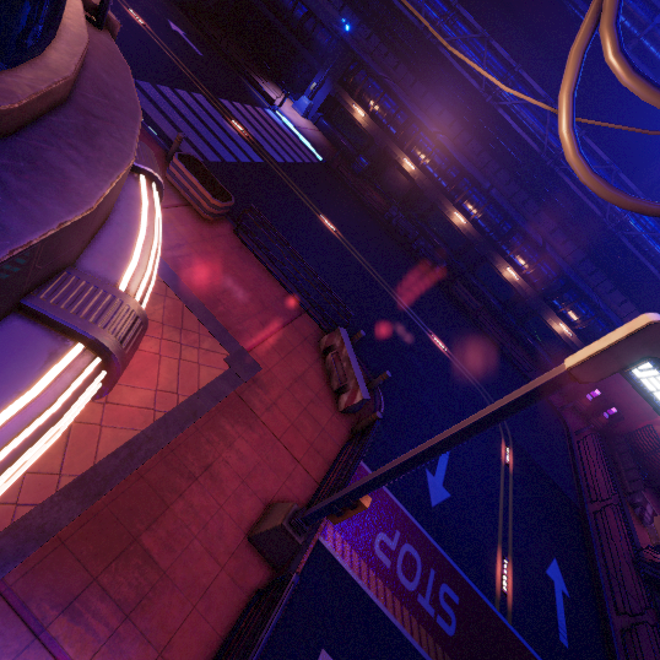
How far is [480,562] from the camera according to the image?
459 inches

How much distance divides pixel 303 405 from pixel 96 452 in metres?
4.98

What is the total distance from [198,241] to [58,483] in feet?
24.6

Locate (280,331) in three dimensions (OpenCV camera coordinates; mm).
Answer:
(-1474, 34, 11665)

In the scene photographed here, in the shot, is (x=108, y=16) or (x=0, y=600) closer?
(x=108, y=16)

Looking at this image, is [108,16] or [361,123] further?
[361,123]

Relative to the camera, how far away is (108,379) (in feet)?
9.51

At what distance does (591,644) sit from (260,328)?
14350 mm

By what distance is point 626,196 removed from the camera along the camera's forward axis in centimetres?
517

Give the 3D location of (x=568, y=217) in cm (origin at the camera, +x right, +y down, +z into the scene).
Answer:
(1465, -692, 2378)

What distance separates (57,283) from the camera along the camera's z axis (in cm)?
270

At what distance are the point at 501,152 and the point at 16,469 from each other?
27.6 m

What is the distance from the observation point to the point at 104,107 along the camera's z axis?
3.14 meters

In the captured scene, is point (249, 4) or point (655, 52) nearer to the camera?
point (655, 52)

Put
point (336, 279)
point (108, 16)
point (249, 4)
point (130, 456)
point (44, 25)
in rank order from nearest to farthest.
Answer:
point (44, 25), point (108, 16), point (130, 456), point (336, 279), point (249, 4)

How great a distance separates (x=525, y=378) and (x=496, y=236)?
31.0 ft

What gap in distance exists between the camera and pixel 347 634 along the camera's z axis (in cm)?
791

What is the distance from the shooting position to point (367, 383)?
13.0m

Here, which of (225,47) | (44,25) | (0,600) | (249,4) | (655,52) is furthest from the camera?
(249,4)

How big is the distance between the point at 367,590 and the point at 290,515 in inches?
118

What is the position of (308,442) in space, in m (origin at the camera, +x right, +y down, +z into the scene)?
(-0.53, 2.76, 9.86)

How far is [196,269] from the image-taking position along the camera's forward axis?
1094 centimetres

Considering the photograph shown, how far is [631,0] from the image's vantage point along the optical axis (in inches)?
811
